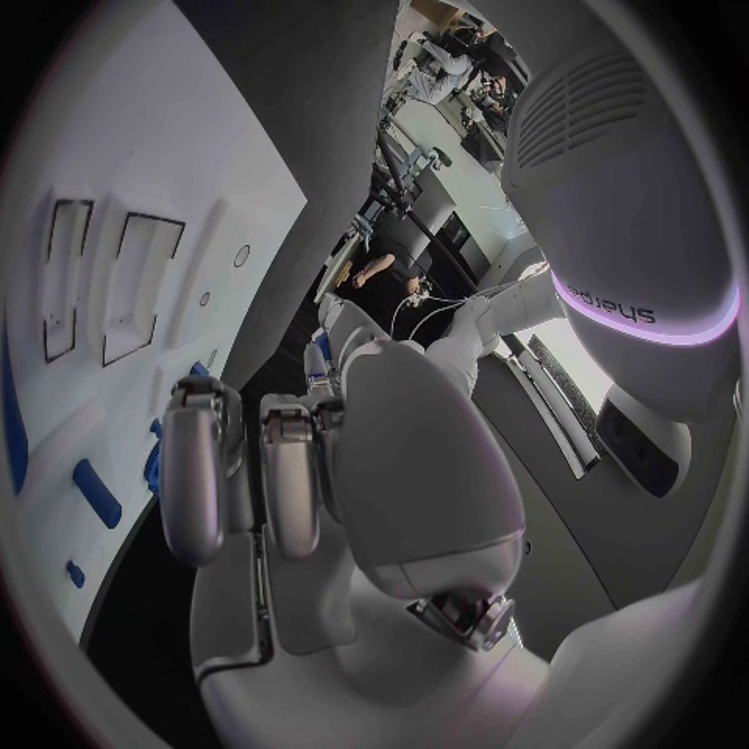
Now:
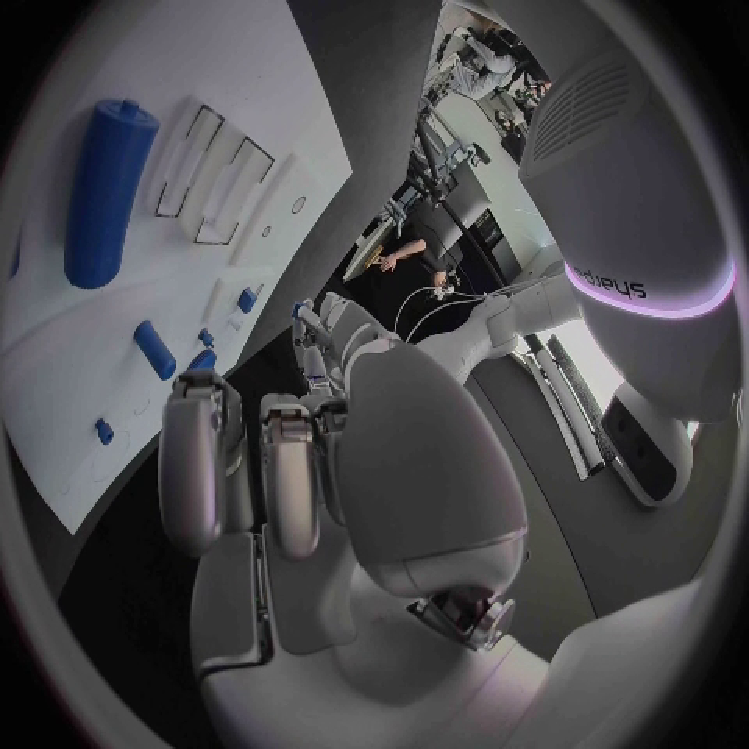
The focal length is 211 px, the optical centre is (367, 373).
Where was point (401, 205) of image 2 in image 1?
[366, 220]
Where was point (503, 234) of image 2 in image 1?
[469, 233]
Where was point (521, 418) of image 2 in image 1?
[506, 412]
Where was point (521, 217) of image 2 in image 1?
[486, 214]
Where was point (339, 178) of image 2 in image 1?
[292, 211]
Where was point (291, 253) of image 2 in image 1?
[245, 306]
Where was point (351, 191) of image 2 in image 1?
[309, 220]
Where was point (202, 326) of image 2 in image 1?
[151, 419]
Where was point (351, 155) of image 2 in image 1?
[303, 182]
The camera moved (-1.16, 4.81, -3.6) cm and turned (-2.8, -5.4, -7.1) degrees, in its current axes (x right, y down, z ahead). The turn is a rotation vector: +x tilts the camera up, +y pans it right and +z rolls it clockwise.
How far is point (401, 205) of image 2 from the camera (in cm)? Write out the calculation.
Match in image 1: (366, 220)
Lens distortion: too large to triangulate
Depth by eye ≈ 150.4 cm
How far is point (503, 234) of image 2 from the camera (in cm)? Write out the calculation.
Match in image 1: (469, 233)
Lens distortion: too large to triangulate
Depth by eye ≈ 289.1 cm
